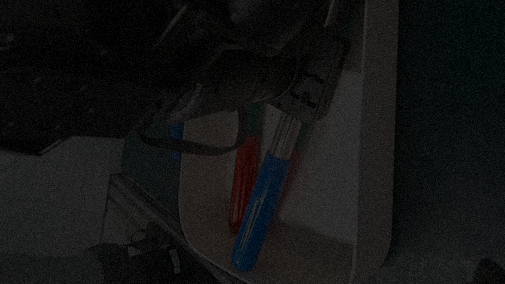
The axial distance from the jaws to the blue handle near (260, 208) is 19 centimeters.
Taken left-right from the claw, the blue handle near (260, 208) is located 4 centimeters left.
